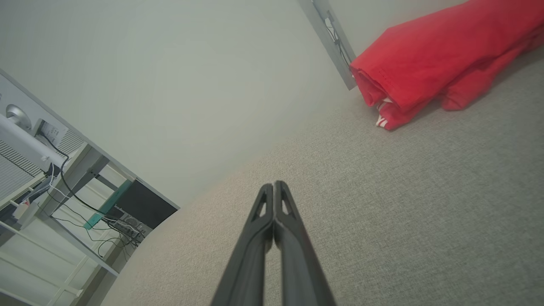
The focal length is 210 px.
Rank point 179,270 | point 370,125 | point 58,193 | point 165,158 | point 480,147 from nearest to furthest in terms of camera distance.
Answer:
1. point 480,147
2. point 370,125
3. point 179,270
4. point 165,158
5. point 58,193

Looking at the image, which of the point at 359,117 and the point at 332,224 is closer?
the point at 332,224

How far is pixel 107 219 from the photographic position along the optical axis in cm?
136.5

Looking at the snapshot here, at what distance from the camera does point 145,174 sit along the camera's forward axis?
96.3 cm

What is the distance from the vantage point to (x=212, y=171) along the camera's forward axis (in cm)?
94.0

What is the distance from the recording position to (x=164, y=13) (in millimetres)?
637

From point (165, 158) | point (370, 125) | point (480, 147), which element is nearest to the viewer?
point (480, 147)

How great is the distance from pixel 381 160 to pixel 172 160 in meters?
0.876

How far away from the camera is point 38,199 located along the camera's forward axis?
3.546 feet

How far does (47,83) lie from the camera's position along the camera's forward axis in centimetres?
73.2

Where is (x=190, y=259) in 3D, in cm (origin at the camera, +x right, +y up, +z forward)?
(-15.7, -17.2, 40.2)

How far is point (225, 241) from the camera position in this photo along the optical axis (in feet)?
1.182

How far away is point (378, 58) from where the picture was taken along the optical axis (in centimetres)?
28.5

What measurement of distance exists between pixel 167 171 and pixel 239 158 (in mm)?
348

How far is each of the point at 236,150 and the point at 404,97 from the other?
70.5cm

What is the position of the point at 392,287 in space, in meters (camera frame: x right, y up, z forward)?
(0.100, -0.097, 0.170)

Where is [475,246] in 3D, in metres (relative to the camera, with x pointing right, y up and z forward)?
(0.151, -0.057, 0.150)

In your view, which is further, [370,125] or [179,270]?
[179,270]

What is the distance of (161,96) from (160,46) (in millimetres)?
167

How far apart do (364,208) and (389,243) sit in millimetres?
46

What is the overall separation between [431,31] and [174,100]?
30.73 inches

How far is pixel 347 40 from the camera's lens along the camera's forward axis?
66.5 cm
